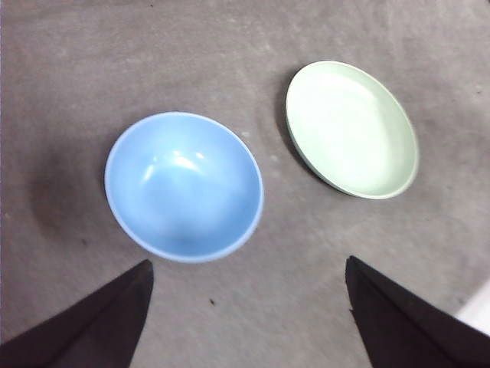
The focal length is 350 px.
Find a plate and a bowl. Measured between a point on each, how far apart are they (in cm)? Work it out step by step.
Plate: at (353, 129), depth ≈ 47.7 cm
Bowl: at (183, 187), depth ≈ 34.4 cm
Gap across the image ≈ 22.2 cm
Depth gap = 47.7 - 34.4 = 13.3 cm
Total distance = sqrt(gap across the image^2 + depth gap^2) = sqrt(22.2^2 + 13.3^2) = 25.9 cm
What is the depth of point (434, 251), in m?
0.453
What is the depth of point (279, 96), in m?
0.454
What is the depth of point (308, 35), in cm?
52.4
